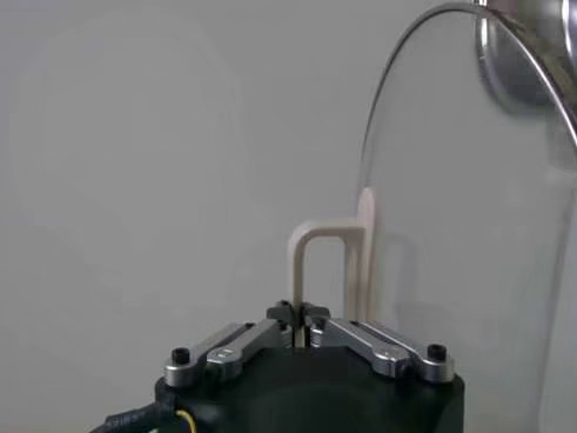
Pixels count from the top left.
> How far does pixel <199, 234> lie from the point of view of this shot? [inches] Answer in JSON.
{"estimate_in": 22.0}
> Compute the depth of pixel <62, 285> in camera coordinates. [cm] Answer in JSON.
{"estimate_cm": 58.1}
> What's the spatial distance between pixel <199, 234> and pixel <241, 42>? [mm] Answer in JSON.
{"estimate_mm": 274}
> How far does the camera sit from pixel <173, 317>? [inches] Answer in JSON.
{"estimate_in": 22.5}
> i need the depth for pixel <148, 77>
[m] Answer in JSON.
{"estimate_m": 0.546}
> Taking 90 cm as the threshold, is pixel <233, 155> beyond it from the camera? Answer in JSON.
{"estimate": false}
